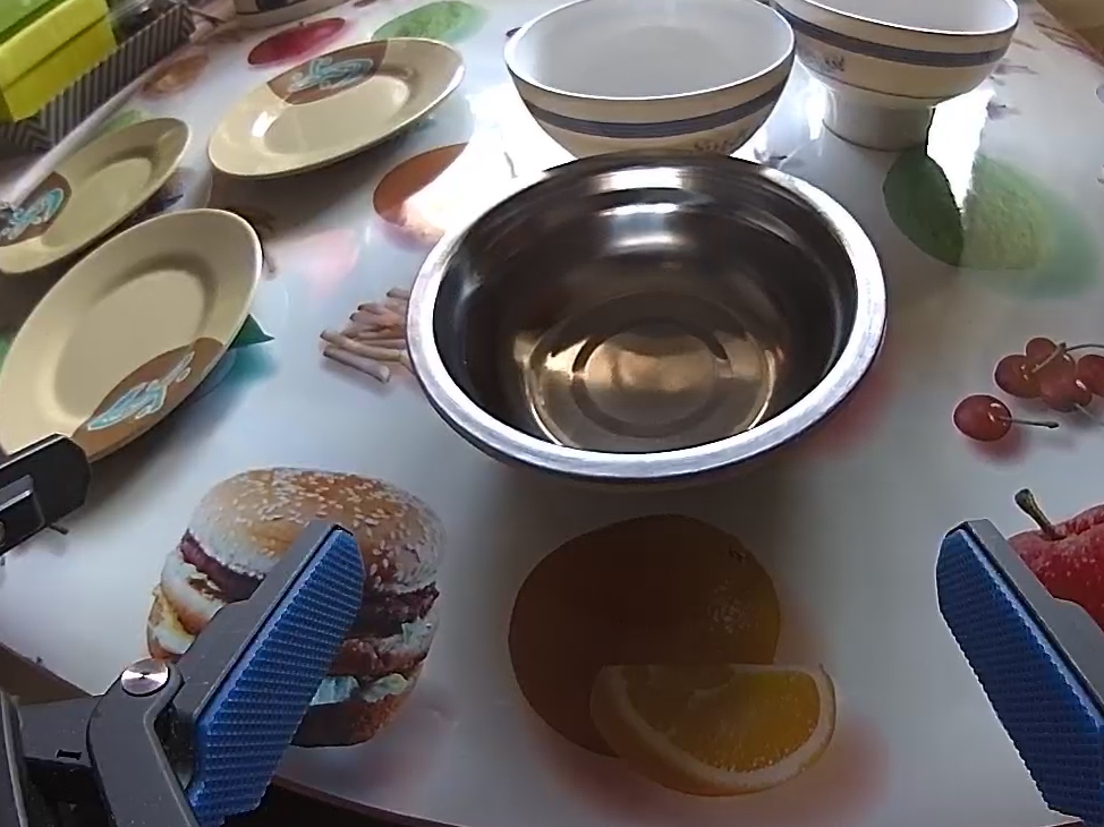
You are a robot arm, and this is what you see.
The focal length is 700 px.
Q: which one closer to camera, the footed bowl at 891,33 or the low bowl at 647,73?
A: footed bowl
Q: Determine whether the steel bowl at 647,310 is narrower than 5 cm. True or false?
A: False.
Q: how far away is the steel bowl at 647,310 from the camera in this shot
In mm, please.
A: 225
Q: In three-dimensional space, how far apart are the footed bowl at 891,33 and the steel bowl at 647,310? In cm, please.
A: 13.6
